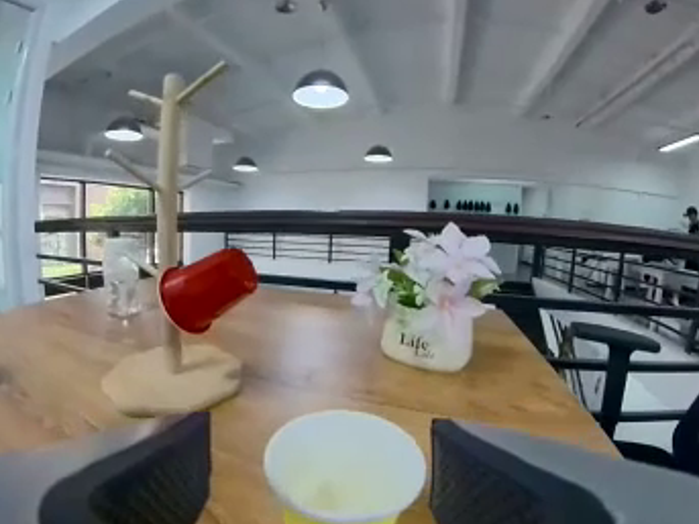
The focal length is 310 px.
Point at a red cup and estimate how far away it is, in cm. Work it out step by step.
Pixel: (198, 294)
Edges: (198, 261), (219, 316)
Span in pixels = sqrt((219 - 198)^2 + (316 - 261)^2) = 59 px
Real span: about 5.4 cm
Distance from the camera = focal length * real span / span in pixels = 310 * 5.4 / 59 = 28.4 cm
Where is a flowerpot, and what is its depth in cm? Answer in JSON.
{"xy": [433, 341], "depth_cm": 36.5}
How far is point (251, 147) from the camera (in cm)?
709.3
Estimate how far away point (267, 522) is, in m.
0.16
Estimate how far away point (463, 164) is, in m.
5.91
